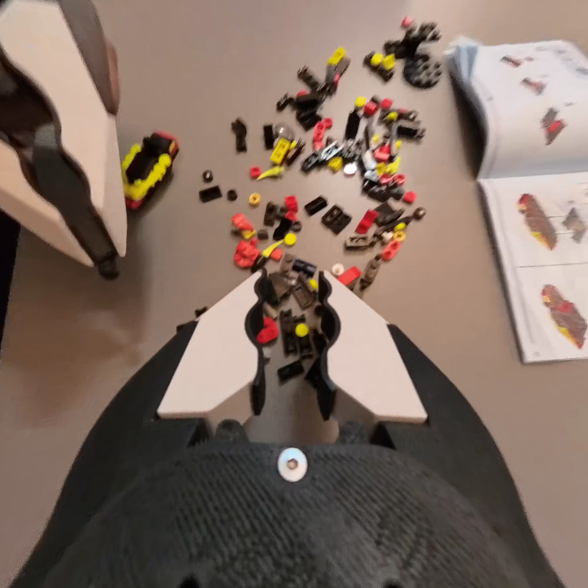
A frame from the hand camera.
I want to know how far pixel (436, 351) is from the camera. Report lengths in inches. Maybe 6.4 inches.
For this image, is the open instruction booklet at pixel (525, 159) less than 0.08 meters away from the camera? No
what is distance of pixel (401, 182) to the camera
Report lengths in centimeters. That's 18.5 centimeters.
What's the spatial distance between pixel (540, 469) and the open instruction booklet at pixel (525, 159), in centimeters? roughly 20.7 centimeters
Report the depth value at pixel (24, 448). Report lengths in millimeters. 155 millimeters from the camera.
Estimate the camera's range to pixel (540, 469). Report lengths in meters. It's about 0.148 meters away.
